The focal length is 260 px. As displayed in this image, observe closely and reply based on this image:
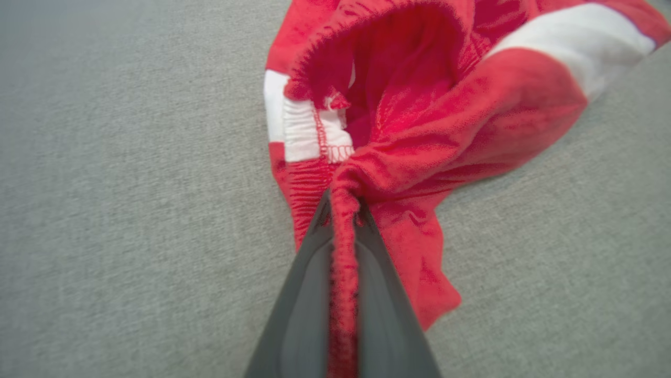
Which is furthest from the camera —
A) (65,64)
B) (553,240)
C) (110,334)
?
(65,64)

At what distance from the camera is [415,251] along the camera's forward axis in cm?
10.3

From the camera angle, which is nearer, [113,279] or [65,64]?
[113,279]

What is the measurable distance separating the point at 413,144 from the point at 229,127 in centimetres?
9.8

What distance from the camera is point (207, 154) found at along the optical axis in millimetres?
128

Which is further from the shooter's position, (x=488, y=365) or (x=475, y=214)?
(x=475, y=214)

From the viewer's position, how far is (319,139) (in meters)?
0.100

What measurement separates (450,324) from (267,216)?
85 mm

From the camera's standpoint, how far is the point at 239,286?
0.100 metres

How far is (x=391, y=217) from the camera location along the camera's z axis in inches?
4.27

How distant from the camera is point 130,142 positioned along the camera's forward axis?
0.435 ft

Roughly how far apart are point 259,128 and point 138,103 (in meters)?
0.079

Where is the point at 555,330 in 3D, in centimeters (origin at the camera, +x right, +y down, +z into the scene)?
(8.8, 6.0, 9.7)

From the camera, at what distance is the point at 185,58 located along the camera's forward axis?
0.171 metres

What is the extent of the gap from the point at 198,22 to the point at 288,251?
201 millimetres

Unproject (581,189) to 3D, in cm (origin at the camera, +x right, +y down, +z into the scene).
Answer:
(12.2, 0.4, 12.3)

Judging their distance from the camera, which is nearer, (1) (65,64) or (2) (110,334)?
(2) (110,334)

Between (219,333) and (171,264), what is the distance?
0.112 feet

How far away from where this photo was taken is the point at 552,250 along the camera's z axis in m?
0.110

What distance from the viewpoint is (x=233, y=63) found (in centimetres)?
16.6

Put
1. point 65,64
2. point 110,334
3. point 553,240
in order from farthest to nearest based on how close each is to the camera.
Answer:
point 65,64 > point 553,240 > point 110,334

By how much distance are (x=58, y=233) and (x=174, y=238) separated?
0.181 ft

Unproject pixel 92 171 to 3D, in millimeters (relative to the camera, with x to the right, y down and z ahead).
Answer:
(-122, -5, 124)
